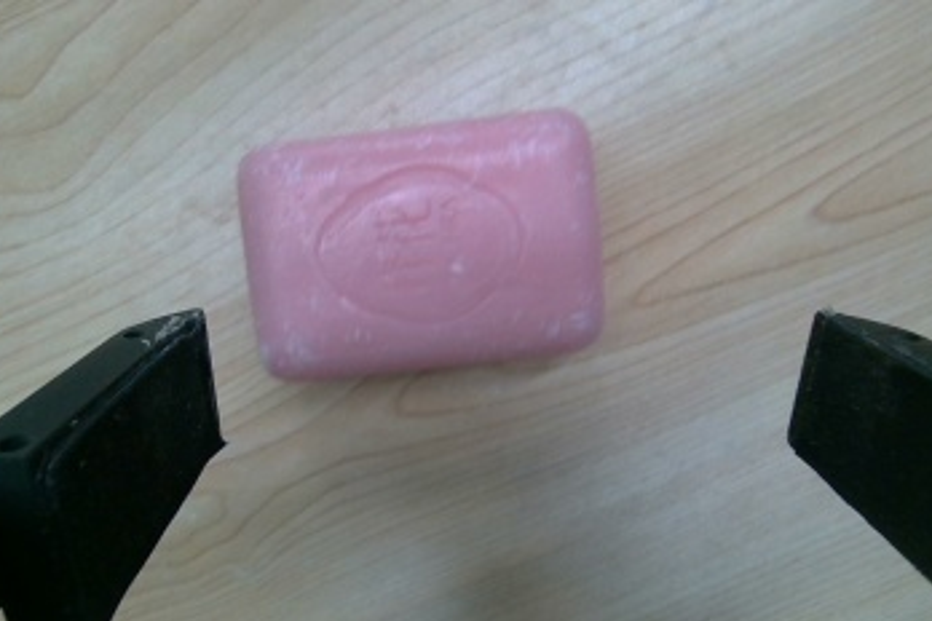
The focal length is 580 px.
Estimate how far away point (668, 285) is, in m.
0.149
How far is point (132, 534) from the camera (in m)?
0.069
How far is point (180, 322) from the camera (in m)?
0.084
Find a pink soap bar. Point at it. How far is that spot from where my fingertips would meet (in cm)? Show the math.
Where the fingertips would meet: at (491, 360), depth ≈ 11.4 cm
Pink soap bar: at (424, 228), depth ≈ 11.9 cm
Forward = object depth − fingertip depth = 11.9 − 11.4 = 0.5 cm
Right of the fingertips ≈ -1.3 cm
Down from the fingertips ≈ -2.6 cm
Total distance = √(forward² + right² + down²) = √(0.5² + (-1.3)² + (-2.6)²) = 2.9 cm
